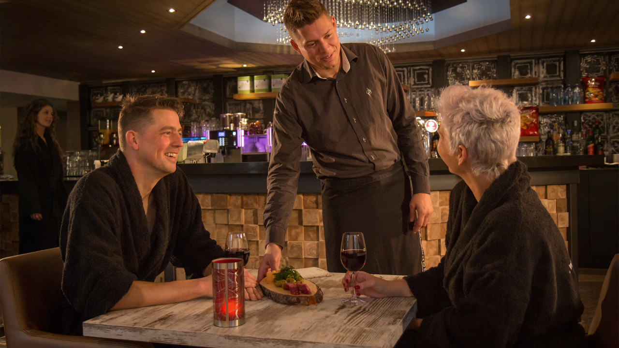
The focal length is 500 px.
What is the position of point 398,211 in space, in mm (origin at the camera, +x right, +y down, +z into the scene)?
(381, 160, 2131)

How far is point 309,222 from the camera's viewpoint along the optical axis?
3.12 m

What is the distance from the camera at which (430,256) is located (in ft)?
10.2

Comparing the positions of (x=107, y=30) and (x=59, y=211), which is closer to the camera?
(x=59, y=211)

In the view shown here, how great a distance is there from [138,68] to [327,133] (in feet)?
21.8

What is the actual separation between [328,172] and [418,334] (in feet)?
3.19

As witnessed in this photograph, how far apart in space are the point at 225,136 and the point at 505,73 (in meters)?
4.58

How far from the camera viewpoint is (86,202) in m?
1.42

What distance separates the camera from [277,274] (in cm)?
146

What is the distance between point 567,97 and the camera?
22.1ft

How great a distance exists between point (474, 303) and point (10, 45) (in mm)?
7078

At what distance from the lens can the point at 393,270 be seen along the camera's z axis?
208cm

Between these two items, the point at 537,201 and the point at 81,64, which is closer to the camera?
the point at 537,201

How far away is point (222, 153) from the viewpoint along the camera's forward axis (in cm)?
465

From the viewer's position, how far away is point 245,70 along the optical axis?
8.19 m

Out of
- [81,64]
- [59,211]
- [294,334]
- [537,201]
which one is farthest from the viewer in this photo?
[81,64]

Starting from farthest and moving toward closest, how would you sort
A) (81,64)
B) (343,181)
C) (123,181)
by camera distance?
1. (81,64)
2. (343,181)
3. (123,181)

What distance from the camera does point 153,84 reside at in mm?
8844

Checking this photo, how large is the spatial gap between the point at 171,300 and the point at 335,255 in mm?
909

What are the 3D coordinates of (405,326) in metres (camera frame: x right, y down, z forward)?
(0.24, 0.38, 1.25)

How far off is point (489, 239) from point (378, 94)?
1.10 m

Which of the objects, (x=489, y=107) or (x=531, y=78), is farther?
(x=531, y=78)

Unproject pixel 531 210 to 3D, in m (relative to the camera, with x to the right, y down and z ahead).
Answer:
(0.55, 0.09, 1.23)
